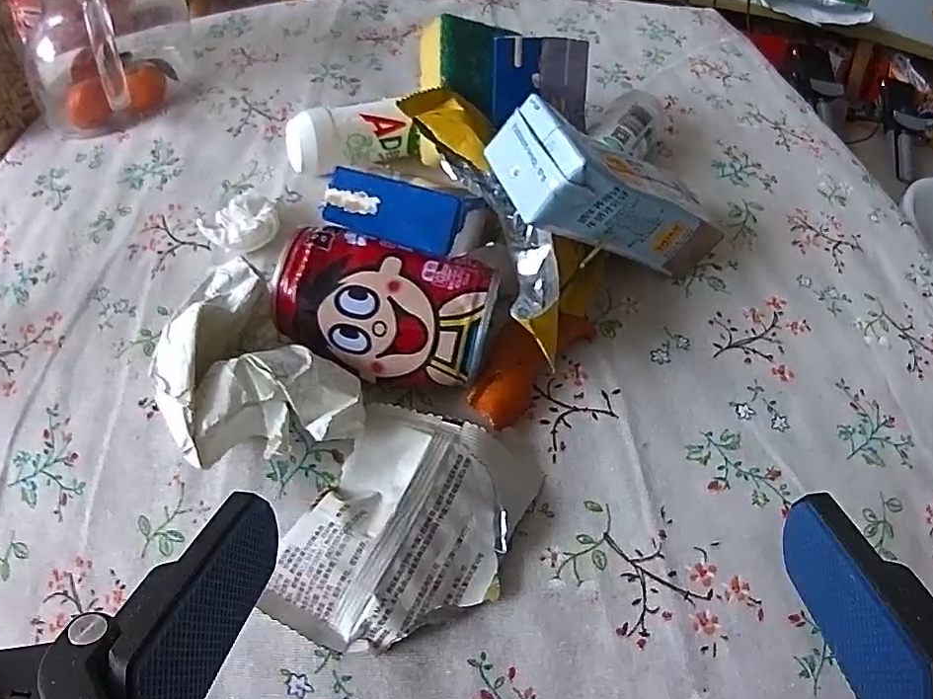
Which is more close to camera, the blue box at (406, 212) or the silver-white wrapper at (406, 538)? the silver-white wrapper
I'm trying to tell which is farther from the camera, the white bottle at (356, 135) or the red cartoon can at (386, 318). the white bottle
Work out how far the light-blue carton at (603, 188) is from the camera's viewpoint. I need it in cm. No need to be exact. about 22 centimeters
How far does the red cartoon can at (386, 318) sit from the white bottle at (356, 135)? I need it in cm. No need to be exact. about 13 centimeters
